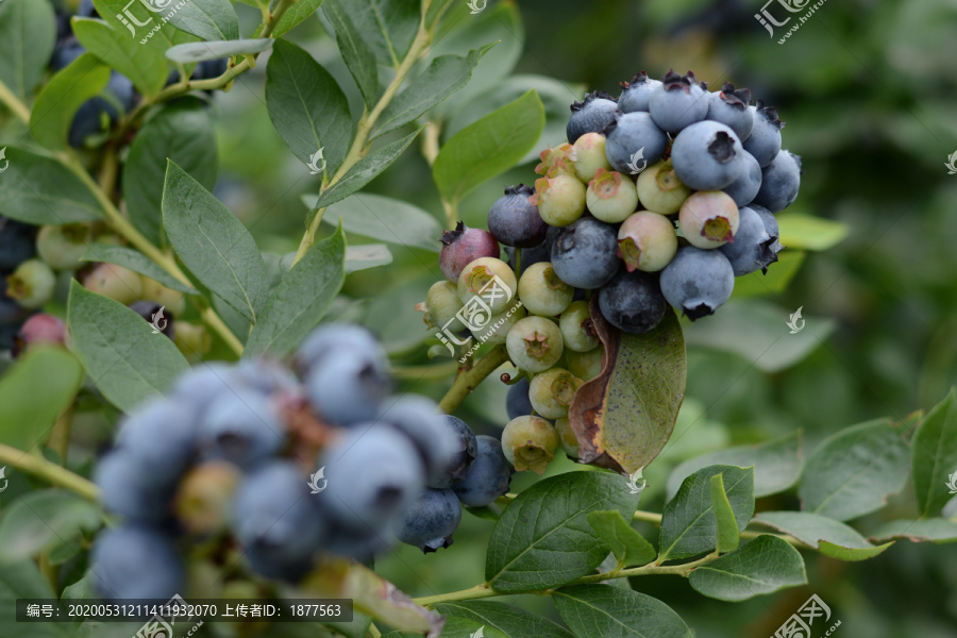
**Question:** What's the camera's distance to the ripe blue blueberry at [136, 564], in centimeters? Leave out the unit.
**Answer:** 16.4

**Question:** The cluster of blueberries at [270, 477] nearer to the lens than the brown withered leaf at [630, 395]?
**Answer:** yep

**Question:** Is point [331, 404] nearer the camera than point [701, 236], or is it the reverse?
**Answer:** point [331, 404]

**Question:** Find the depth of point [240, 250]. I need it in centimeters. Leave out the unit.
**Answer:** 22.7

